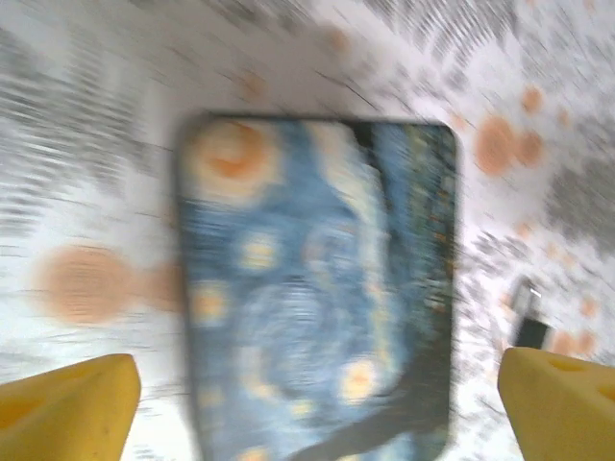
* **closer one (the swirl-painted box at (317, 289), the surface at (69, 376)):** The surface at (69, 376).
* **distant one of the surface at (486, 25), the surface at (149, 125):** The surface at (486, 25).
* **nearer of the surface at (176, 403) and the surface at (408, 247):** The surface at (408, 247).
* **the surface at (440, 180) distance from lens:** 17.3 centimeters.
